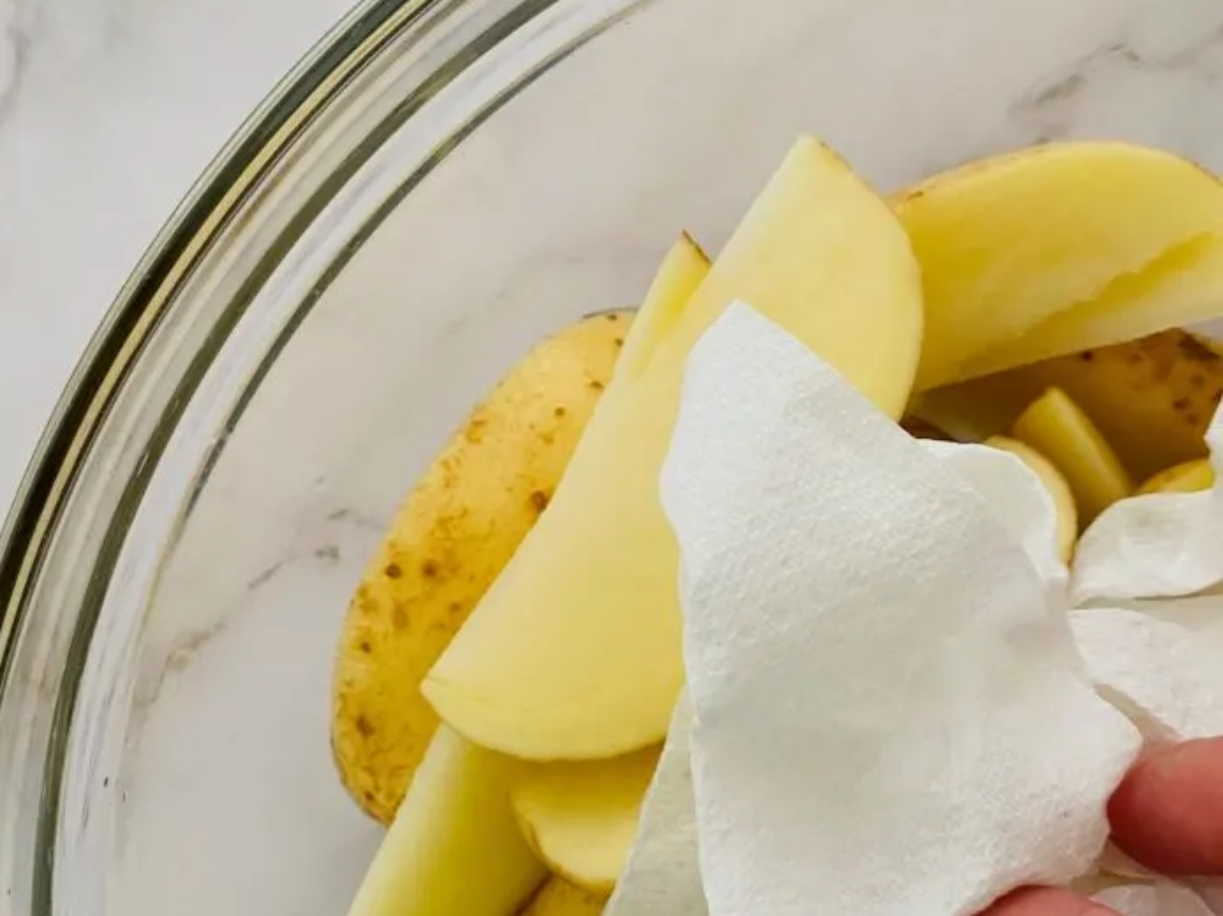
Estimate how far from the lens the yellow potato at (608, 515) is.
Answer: 36.7 cm from the camera.
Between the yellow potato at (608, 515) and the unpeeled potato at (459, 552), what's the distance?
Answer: Roughly 2.7 cm.
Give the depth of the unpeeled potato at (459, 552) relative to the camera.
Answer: The camera is 38.4 cm from the unpeeled potato at (459, 552).
